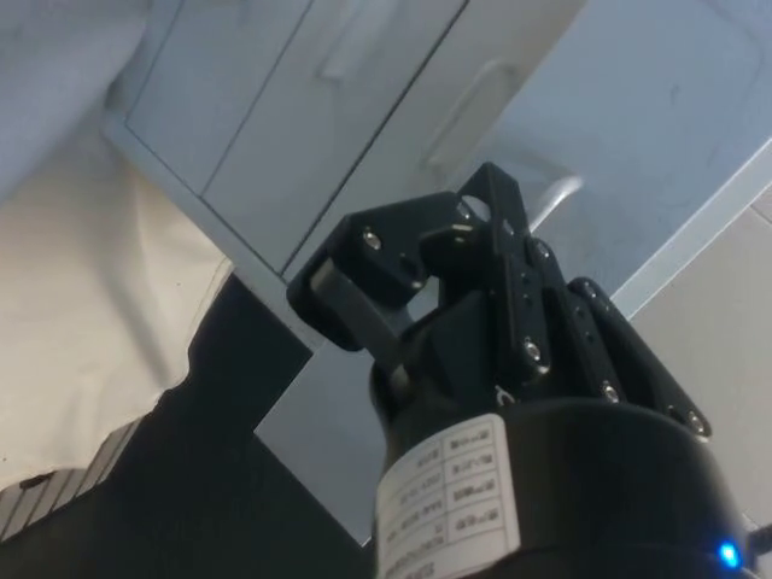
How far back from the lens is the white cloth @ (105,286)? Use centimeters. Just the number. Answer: 67.7
